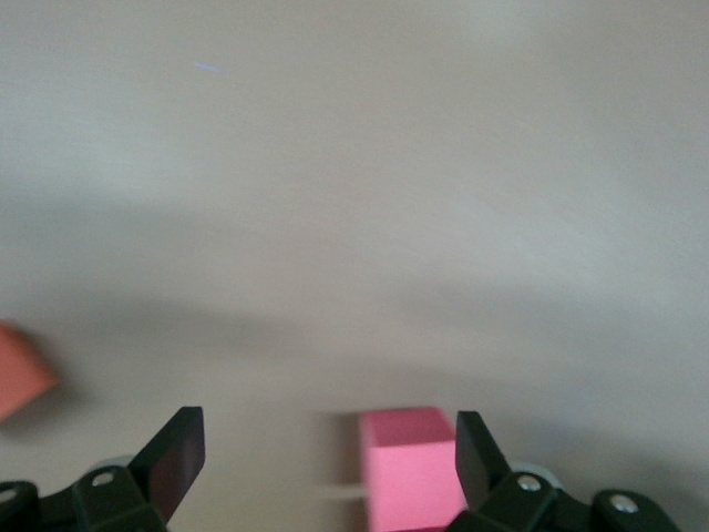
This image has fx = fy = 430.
(1) Teleop here — fingers closer to the pink block at (x=410, y=476) or the orange block at (x=26, y=376)?
Solution: The pink block
